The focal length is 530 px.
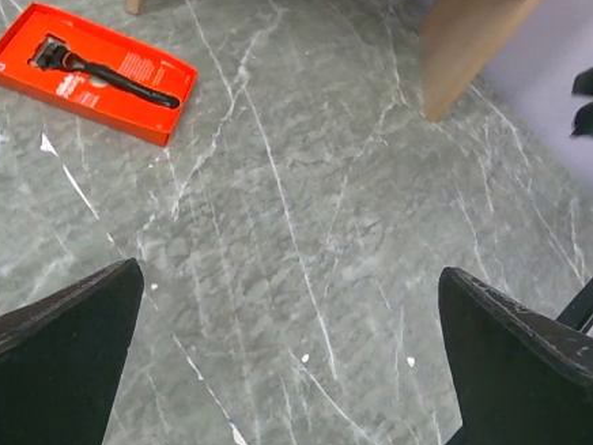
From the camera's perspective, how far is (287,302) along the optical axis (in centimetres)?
48.2

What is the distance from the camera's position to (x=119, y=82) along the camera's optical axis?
0.516 m

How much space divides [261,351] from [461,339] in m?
0.343

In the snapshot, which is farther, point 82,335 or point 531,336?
point 82,335

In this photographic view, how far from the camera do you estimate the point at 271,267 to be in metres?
0.494

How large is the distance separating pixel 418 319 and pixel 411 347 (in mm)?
32

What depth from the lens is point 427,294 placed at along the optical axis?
21.44 inches

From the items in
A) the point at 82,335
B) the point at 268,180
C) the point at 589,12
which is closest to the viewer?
the point at 82,335

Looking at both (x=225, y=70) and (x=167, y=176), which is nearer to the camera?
(x=167, y=176)

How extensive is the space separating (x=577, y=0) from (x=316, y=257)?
51.9 centimetres

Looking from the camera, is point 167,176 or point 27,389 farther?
point 167,176

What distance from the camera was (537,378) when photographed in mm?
84

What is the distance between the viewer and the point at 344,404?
454mm

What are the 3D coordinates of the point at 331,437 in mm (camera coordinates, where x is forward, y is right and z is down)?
(436, 29, 176)

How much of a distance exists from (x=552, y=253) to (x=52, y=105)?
58.1 cm

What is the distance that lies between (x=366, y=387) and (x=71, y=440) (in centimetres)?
38.8

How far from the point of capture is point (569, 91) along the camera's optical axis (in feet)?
2.469

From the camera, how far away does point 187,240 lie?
477 mm

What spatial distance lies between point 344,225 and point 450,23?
33.2 cm

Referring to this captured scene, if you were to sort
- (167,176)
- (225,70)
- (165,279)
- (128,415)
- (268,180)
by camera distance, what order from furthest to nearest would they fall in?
1. (225,70)
2. (268,180)
3. (167,176)
4. (165,279)
5. (128,415)

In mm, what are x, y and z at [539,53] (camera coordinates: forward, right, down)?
(760, 354, -246)

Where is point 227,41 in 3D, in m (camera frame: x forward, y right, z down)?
(0.623, -0.080, -0.212)

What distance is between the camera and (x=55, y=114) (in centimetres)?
49.2
